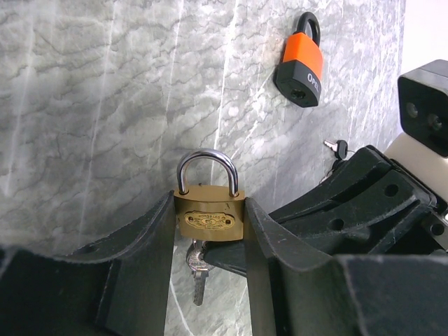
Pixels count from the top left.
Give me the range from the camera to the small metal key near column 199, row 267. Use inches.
Roughly 7.1 in from the viewpoint.
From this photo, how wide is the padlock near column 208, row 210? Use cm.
3.6 cm
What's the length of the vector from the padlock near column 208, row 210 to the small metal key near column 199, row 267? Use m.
Approximately 0.058 m.
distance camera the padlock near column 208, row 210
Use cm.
Estimated at 14.1 cm.
